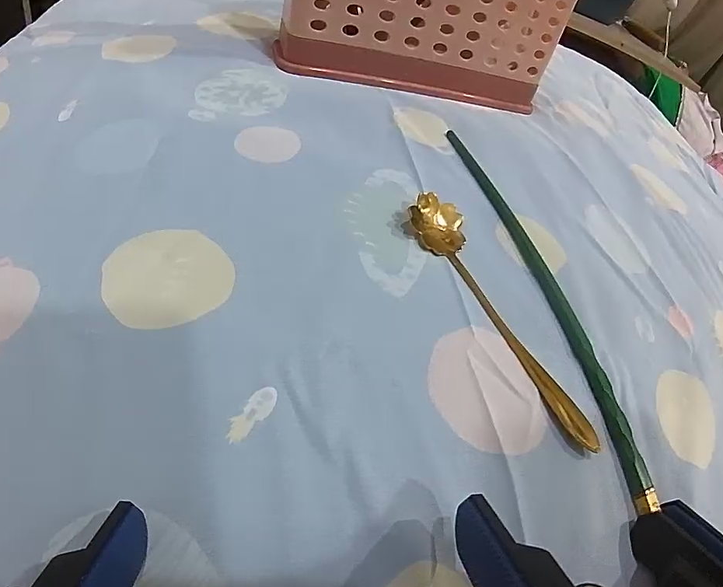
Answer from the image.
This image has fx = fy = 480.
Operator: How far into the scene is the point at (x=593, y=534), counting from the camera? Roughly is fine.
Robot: 13 cm
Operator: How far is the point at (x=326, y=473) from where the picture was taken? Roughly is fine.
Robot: 12 cm
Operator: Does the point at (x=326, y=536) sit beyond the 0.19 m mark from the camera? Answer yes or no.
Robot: No
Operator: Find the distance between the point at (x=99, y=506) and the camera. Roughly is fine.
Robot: 10 cm
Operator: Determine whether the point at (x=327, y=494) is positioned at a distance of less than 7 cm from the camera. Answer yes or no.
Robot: No
